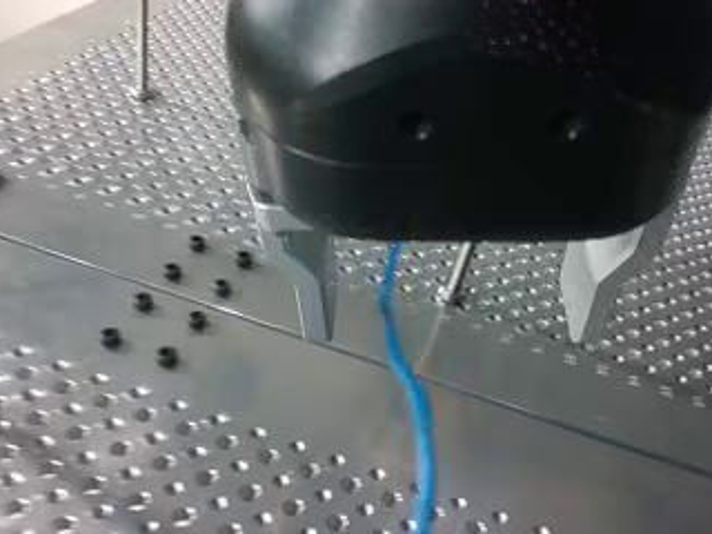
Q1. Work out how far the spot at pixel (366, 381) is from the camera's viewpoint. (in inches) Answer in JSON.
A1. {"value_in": 14.1}

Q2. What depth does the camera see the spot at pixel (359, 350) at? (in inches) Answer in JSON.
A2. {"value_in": 14.8}

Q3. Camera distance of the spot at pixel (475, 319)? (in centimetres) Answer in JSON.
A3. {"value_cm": 41.4}

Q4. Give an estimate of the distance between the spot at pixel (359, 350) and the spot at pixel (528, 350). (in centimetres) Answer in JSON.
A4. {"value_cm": 10.5}

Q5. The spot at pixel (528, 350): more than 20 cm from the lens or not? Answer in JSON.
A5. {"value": true}

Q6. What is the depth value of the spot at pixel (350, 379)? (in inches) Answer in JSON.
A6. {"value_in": 14.1}

